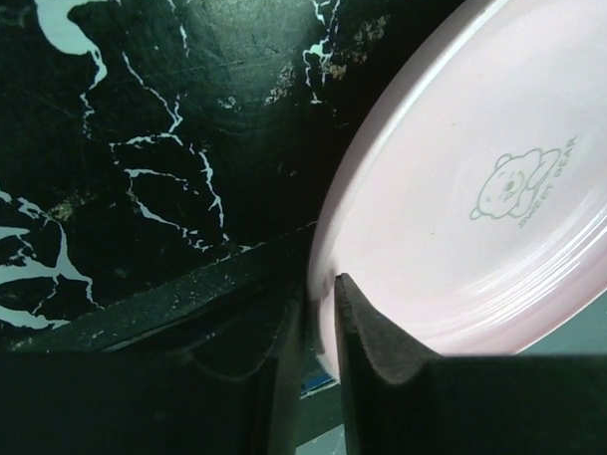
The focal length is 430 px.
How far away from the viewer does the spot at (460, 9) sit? Around 10.6 cm.
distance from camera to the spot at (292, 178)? Around 12.9 cm.
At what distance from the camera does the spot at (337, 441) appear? Around 25.9 cm.
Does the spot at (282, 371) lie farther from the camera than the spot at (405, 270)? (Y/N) N.
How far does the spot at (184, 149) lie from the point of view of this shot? Around 11.0 cm.
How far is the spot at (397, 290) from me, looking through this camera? Around 17.6 cm.
